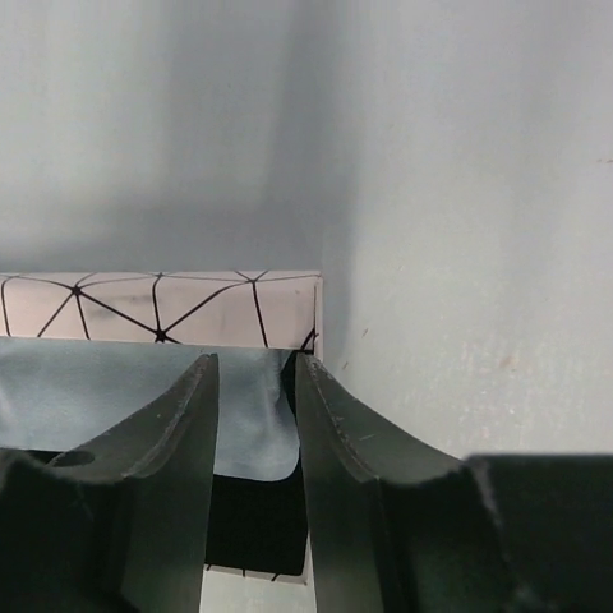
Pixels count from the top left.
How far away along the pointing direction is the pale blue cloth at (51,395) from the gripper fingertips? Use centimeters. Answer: About 1.7 centimeters, forward only.
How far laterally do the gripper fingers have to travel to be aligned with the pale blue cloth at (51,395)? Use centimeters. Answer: Roughly 8.2 centimeters to the left.
